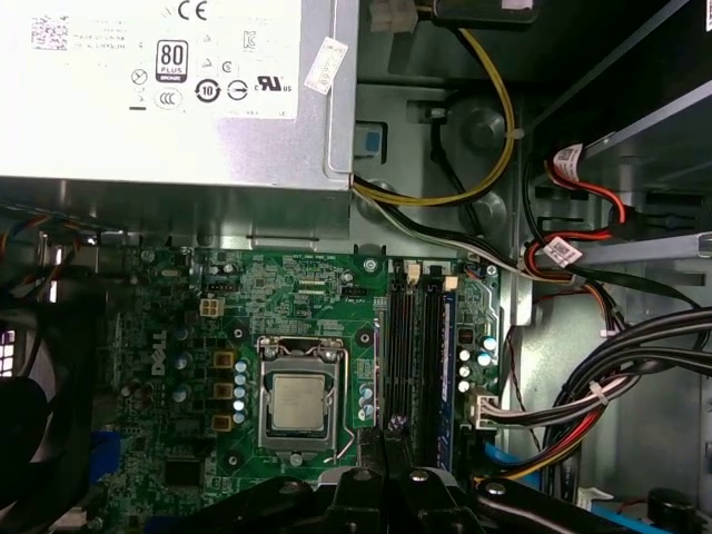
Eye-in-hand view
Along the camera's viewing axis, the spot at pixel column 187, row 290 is 261 mm out.
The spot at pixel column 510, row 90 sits 267 mm from the camera.
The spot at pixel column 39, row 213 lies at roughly 190 mm from the camera.
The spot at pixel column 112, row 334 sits 259 mm from the camera.
